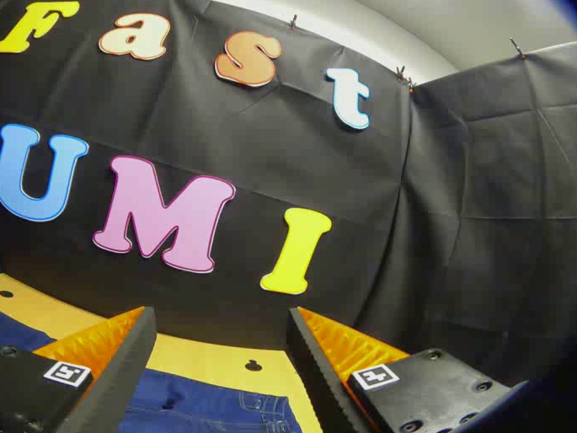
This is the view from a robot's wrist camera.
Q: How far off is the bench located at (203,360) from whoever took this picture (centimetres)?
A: 72 centimetres
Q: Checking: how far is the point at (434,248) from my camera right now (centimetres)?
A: 91 centimetres
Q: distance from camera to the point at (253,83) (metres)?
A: 0.82 metres
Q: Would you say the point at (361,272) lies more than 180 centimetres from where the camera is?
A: no
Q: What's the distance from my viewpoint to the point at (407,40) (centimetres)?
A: 181 centimetres
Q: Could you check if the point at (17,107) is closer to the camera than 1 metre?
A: yes
